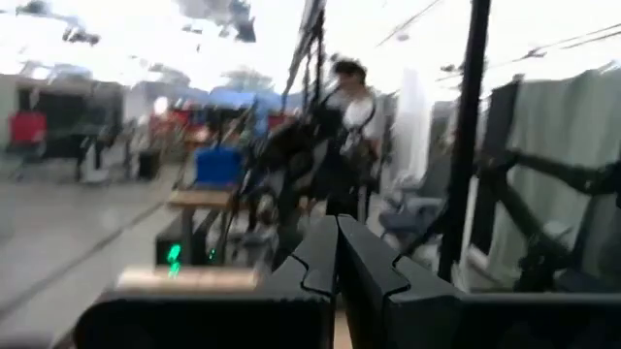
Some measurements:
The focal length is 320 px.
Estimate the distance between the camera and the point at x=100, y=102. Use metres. 4.77
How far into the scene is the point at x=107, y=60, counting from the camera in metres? 4.64
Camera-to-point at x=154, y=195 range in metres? 5.09
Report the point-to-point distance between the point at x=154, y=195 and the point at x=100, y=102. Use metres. 1.63
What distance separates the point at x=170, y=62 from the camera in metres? 4.80
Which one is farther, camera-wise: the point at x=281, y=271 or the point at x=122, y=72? point at x=122, y=72
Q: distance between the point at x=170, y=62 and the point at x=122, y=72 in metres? 0.72
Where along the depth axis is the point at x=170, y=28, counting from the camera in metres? 4.70
